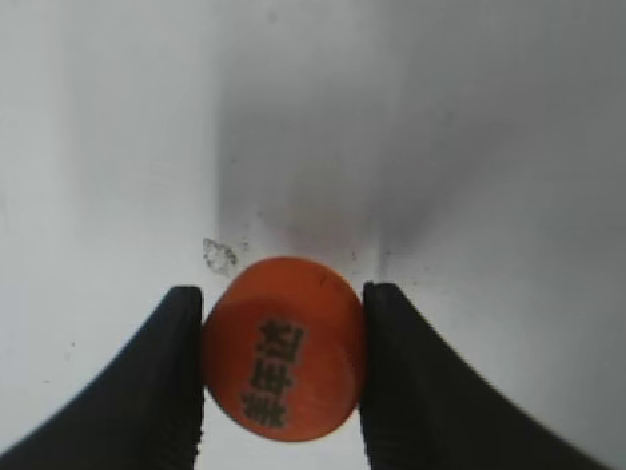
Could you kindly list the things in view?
An orange cap with dark lettering, two dark gripper fingers and a pale, marked surface.

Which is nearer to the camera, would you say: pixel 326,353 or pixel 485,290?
Pixel 326,353.

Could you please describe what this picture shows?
A round orange cap with dark Chinese characters on it sits between two dark gripper fingers, above a pale grey surface with a few dark marks.

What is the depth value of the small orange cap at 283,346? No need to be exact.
111mm.

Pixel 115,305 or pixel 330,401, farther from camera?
Pixel 115,305.

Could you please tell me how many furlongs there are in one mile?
8 furlongs

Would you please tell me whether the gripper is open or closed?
Partly open, around an object

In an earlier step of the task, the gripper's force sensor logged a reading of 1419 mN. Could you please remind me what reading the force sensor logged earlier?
1419 mN

